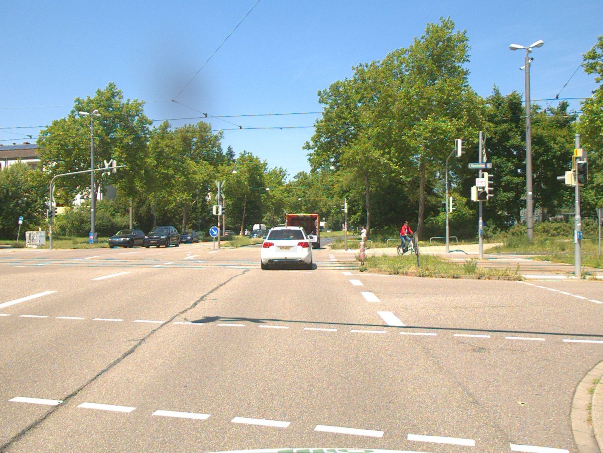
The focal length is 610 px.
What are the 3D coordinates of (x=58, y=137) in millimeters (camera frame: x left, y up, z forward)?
(21036, 7357, 52493)

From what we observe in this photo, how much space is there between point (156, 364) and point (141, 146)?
179 ft

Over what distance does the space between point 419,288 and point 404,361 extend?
713 centimetres

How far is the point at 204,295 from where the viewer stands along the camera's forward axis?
12.9 meters

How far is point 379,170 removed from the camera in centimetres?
5318

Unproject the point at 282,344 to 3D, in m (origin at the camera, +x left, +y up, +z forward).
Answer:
(0.24, -1.41, 7.67)

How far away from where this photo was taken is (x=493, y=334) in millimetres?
8335

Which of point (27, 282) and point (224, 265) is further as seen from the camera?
point (224, 265)

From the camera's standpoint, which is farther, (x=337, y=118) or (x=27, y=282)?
(x=337, y=118)

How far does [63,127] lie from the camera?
2125 inches

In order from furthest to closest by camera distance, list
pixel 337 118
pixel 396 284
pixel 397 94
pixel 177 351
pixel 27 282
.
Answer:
pixel 337 118 > pixel 397 94 > pixel 27 282 > pixel 396 284 > pixel 177 351

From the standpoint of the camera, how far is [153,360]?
686 cm

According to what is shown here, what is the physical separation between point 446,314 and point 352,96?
4401 cm

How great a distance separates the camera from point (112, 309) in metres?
10.8

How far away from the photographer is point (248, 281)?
16.2 m

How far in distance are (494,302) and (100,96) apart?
5165 centimetres

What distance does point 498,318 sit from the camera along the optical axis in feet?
31.3

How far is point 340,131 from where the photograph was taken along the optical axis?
5021 cm

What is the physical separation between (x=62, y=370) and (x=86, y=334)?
2120 millimetres

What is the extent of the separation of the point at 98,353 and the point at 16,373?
1072 millimetres

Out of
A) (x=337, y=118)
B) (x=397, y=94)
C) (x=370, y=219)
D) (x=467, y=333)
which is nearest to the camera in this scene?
(x=467, y=333)

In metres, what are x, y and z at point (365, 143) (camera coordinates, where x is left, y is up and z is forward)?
(-4.66, 5.75, 44.13)
